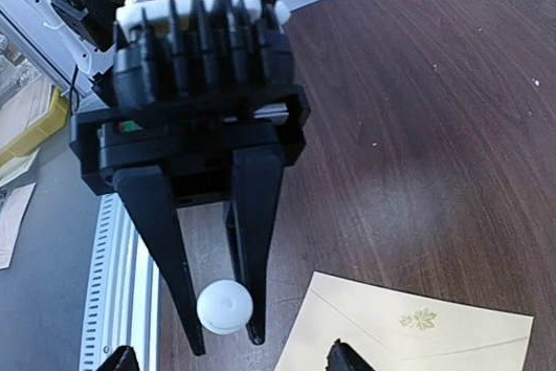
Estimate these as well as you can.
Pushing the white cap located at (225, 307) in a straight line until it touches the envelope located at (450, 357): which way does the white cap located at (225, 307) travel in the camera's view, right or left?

right

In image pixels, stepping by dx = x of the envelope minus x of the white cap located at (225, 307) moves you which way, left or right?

right

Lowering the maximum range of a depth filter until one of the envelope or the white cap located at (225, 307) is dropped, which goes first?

the envelope

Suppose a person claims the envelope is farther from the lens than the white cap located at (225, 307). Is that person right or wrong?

right

